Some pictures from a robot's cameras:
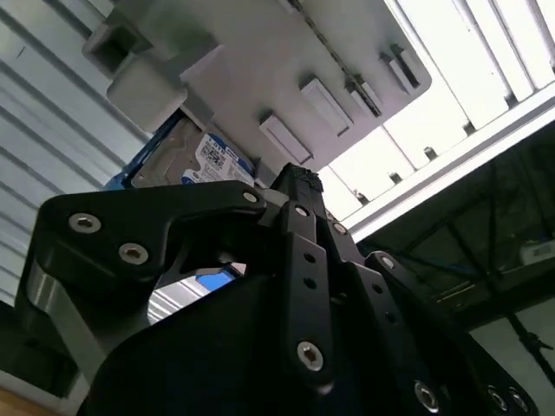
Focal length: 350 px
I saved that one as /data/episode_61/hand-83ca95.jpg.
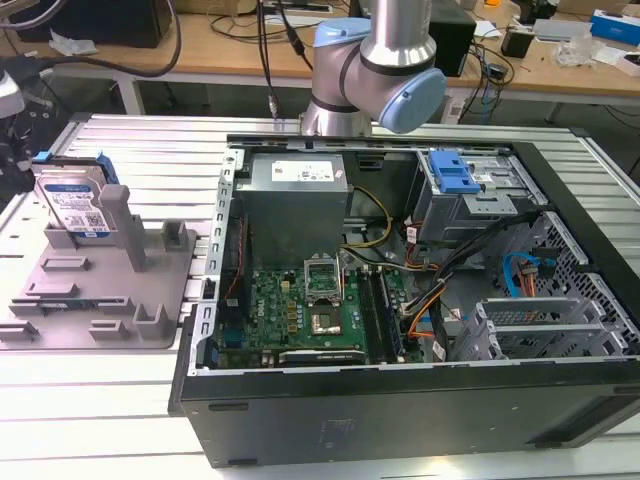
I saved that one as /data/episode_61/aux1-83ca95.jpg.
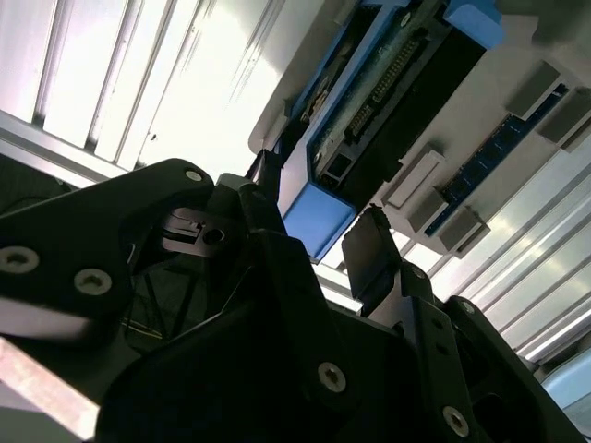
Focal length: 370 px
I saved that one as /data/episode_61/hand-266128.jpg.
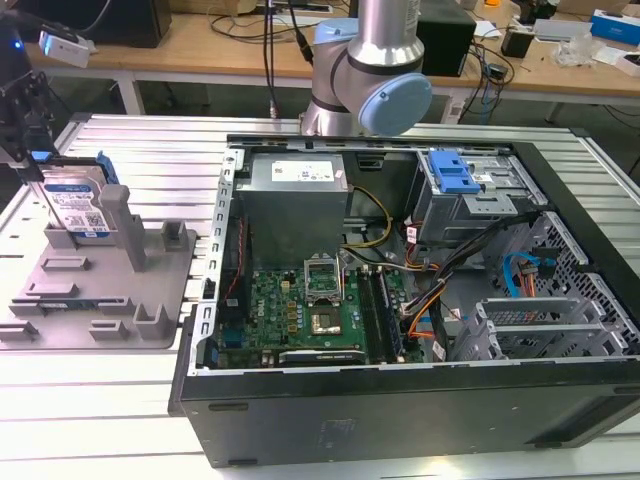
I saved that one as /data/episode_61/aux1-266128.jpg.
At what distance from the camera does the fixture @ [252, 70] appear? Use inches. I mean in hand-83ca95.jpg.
11.4 inches.
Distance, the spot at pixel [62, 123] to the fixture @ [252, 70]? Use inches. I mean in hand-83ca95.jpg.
7.5 inches.
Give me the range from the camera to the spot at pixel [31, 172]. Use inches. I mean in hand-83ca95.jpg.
14.0 inches.
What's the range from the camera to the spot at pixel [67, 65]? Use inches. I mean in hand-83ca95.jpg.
11.7 inches.
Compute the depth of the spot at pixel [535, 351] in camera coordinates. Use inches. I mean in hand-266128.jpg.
16.2 inches.
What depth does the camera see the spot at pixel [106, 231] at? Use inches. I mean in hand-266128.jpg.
2.8 inches.
